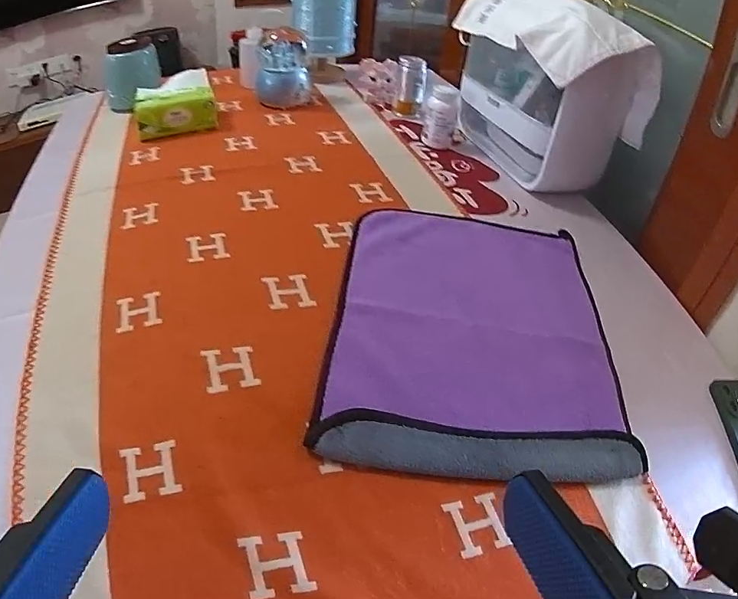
[request] Tell me how far it is between point (134, 427) and point (290, 65).
[A] 123.1 centimetres
[B] 69.8 centimetres
[reply] [B]
[request] What is the Euclidean distance between point (555, 83) and point (696, 292)?
[A] 60.4 centimetres
[B] 33.3 centimetres
[reply] [B]
[request] If I'm looking through this camera, how far away is point (290, 65)?
[A] 78.2 centimetres
[B] 43.5 centimetres
[C] 24.2 centimetres
[reply] [A]
[request] how far away is point (601, 181) from the camera in this shot
[A] 228.9 centimetres
[B] 109.0 centimetres
[C] 75.3 centimetres
[D] 158.0 centimetres
[reply] [C]
[request] Tell me the distance from the viewpoint to point (498, 204).
[A] 100.5 centimetres
[B] 65.1 centimetres
[reply] [B]
[request] At what distance from the camera does point (428, 486) appear?
[A] 20.7 centimetres
[B] 33.7 centimetres
[reply] [B]
[request] What depth would a depth sensor at the camera report for point (134, 427)?
[A] 33.5 centimetres
[B] 22.0 centimetres
[C] 51.0 centimetres
[reply] [A]
